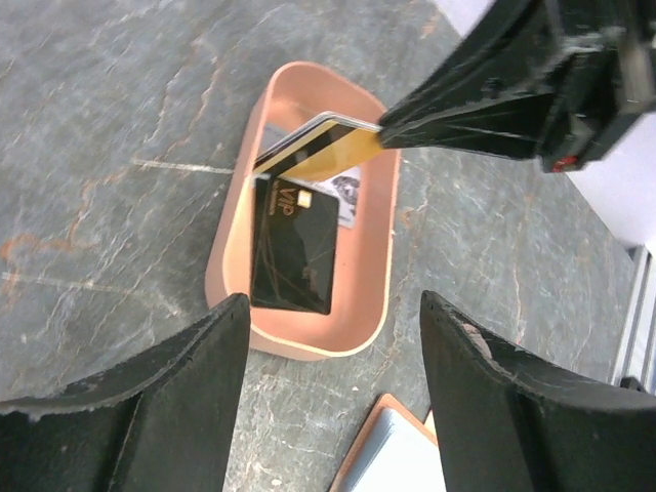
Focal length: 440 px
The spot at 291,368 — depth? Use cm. Approximately 26.5 centimeters.
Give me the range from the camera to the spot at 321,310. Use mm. Approximately 281 millimeters.
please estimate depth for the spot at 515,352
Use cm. Approximately 9.1 centimeters.
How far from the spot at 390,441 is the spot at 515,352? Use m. Approximately 0.182 meters.
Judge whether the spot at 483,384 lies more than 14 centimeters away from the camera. No.
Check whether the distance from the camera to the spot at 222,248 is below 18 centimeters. No.
